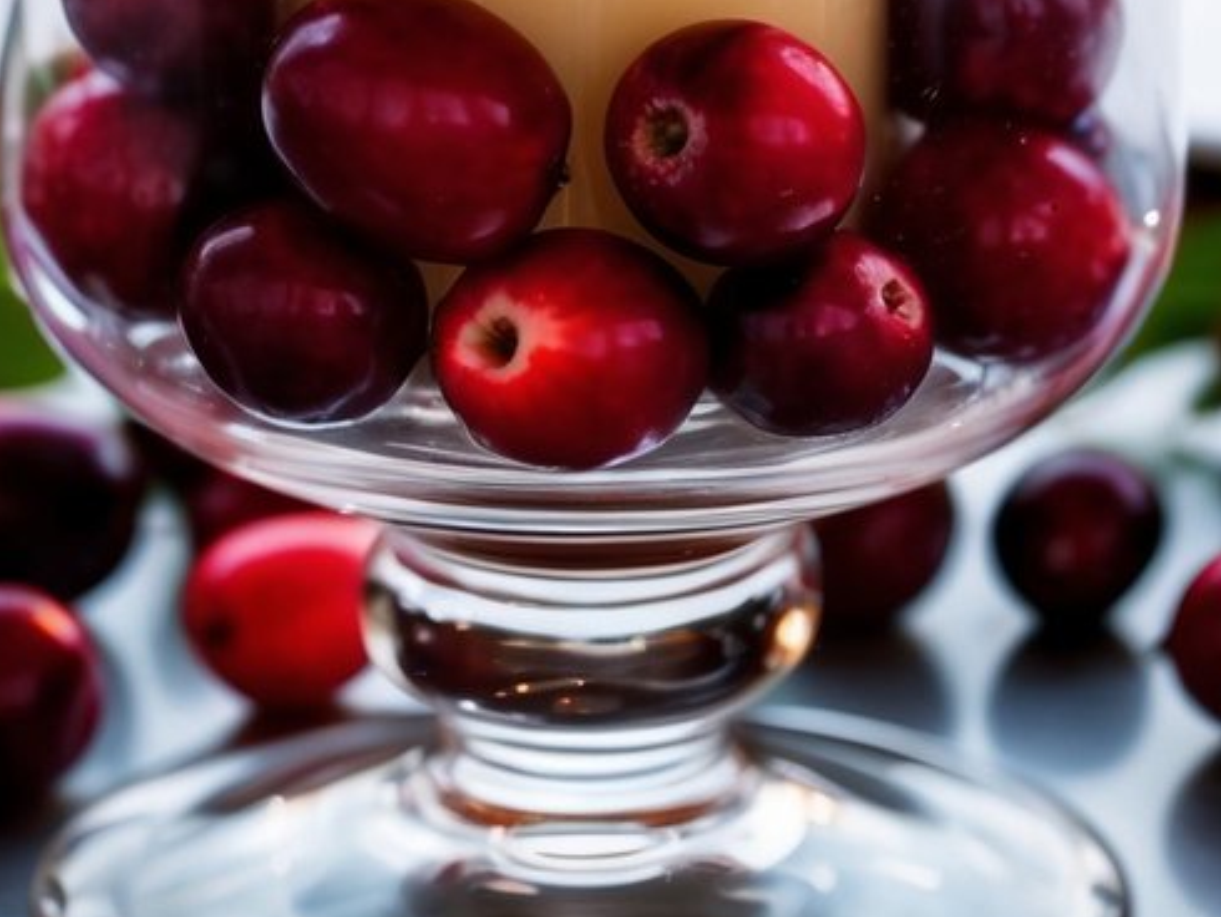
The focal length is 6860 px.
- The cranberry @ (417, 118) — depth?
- The z-distance from the camera to the cranberry @ (417, 118) is 435 mm.
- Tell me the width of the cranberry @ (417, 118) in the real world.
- The cranberry @ (417, 118) measures 16 mm across.
